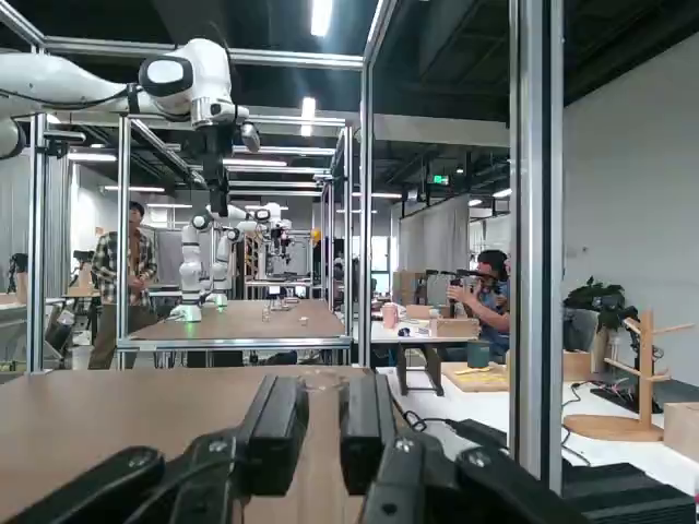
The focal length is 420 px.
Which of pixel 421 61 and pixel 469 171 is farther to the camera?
pixel 469 171

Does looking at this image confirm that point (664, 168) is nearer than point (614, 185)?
Yes

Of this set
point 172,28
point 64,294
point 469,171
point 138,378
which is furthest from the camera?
point 469,171

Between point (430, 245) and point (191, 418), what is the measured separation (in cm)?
595.2

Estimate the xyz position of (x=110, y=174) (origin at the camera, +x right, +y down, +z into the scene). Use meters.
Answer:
(-3.801, -1.451, 6.586)

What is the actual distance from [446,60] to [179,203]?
4.309m

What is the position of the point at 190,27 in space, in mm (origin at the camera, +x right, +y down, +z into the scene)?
(-1493, -2198, 3853)

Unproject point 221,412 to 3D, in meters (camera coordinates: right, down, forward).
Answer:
(-0.349, 0.387, 1.115)

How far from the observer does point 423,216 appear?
266.09 inches

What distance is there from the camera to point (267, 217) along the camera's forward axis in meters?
2.991

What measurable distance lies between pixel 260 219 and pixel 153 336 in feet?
3.558

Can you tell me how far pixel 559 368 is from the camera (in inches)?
17.40

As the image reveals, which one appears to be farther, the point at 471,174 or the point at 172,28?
the point at 471,174

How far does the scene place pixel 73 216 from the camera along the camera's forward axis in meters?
6.076

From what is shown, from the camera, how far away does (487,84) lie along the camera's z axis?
201.52 inches

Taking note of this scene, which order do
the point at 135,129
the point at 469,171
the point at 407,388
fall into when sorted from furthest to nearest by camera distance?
1. the point at 469,171
2. the point at 135,129
3. the point at 407,388

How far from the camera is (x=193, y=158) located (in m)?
0.902

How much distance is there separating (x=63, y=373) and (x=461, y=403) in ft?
4.549

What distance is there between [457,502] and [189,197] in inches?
277.27

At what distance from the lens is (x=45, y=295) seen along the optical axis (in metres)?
1.586

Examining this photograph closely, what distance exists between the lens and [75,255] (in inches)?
194.97

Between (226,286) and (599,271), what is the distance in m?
3.973

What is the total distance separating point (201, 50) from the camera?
888 millimetres
